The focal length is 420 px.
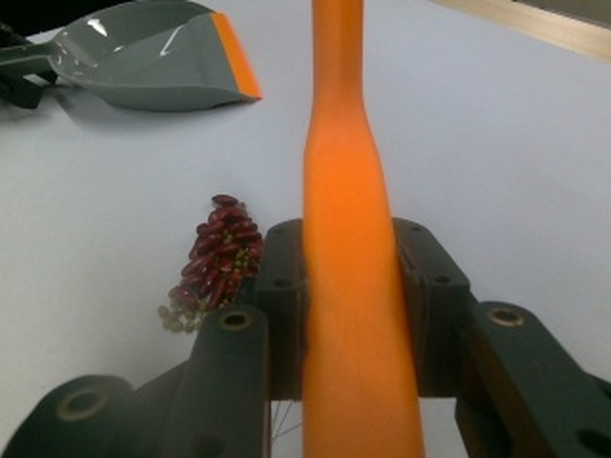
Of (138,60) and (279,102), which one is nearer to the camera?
(279,102)

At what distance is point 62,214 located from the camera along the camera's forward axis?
0.826 feet

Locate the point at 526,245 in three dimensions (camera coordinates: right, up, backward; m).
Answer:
(0.110, -0.008, -0.206)

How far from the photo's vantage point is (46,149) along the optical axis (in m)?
0.299

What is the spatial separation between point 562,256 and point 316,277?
6.52 inches

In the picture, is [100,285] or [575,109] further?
[575,109]

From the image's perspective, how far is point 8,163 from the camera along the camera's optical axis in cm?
29.3

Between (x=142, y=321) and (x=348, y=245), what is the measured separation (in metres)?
0.142

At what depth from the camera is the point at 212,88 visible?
306 mm

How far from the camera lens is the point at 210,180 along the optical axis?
10.22 inches

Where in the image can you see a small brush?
(346, 144)

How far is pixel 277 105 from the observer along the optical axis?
310 mm

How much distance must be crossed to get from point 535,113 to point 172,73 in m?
0.284

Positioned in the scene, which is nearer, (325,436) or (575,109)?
(325,436)

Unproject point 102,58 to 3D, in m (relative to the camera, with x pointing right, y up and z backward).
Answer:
(-0.188, 0.158, -0.382)

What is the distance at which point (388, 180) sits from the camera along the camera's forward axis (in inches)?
9.65

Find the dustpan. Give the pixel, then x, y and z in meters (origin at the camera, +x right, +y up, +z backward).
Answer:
(142, 58), at (-0.150, 0.157, -0.379)

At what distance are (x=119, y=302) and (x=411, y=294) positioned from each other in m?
0.169

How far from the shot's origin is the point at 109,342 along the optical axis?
0.191 metres
